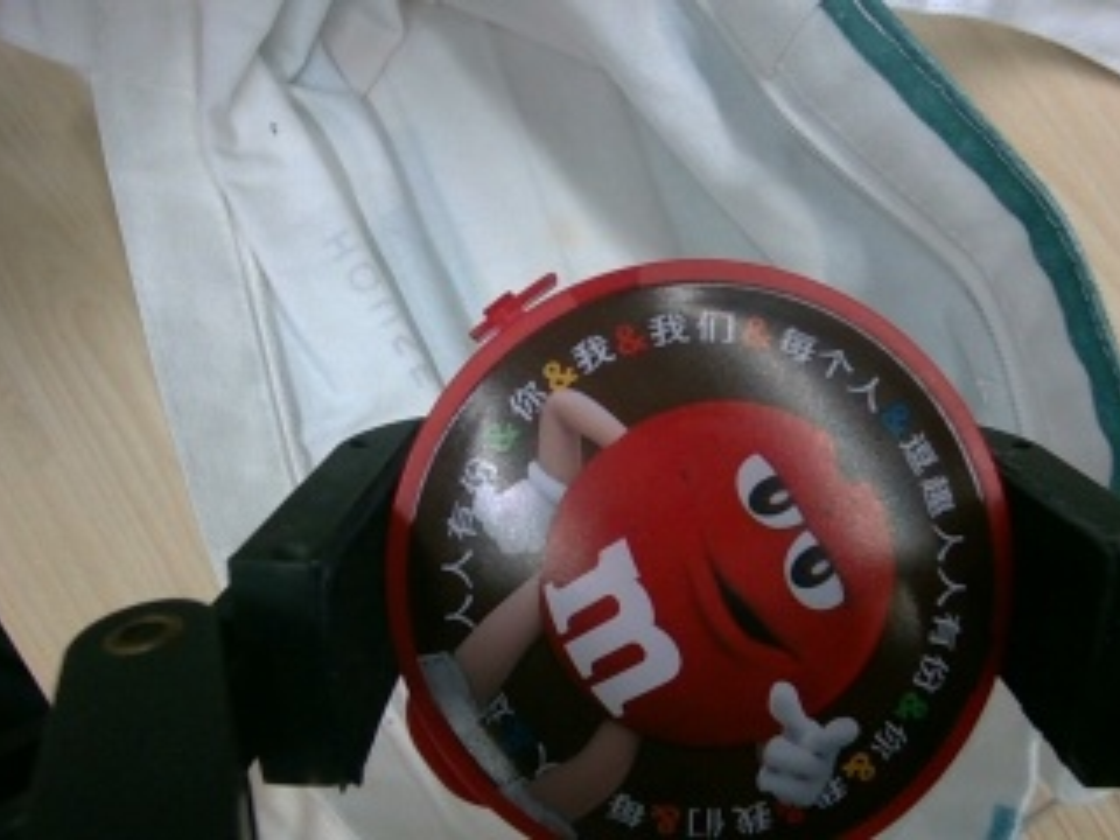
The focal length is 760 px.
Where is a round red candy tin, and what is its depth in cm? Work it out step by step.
Pixel: (701, 533)
Edges: (393, 547), (1006, 547)
Apparent size = 1006 - 393 = 613 px
Physical size ≈ 6.1 cm
Distance from the camera = focal length · physical size / apparent size = 760 · 6.1 / 613 = 7.6 cm
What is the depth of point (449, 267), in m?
0.245
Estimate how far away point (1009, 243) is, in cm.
16.8
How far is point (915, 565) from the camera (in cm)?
7.5
